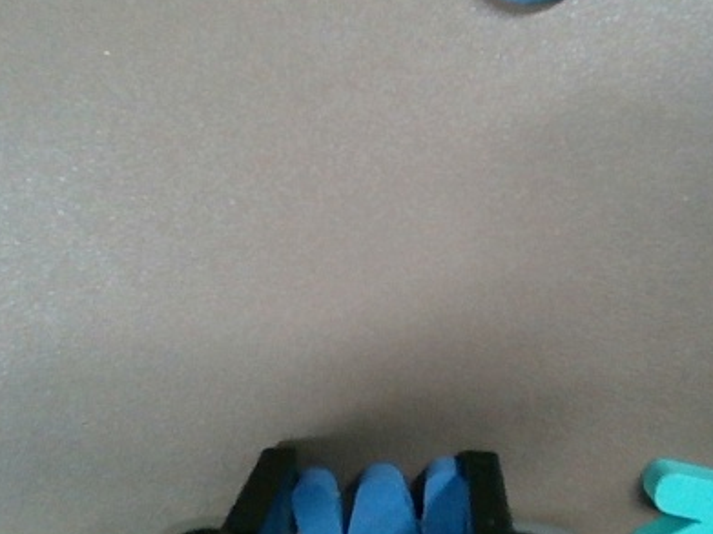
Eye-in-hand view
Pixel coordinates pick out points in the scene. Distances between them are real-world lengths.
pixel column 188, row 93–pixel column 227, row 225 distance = 2.9 centimeters
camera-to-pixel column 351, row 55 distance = 14.8 centimeters
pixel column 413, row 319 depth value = 15.2 centimeters
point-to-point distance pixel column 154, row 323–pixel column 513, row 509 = 8.8 centimeters
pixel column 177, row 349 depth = 15.9 centimeters
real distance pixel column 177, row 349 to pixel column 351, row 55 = 7.3 centimeters
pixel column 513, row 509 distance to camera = 15.3 centimeters
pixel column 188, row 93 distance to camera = 15.2 centimeters
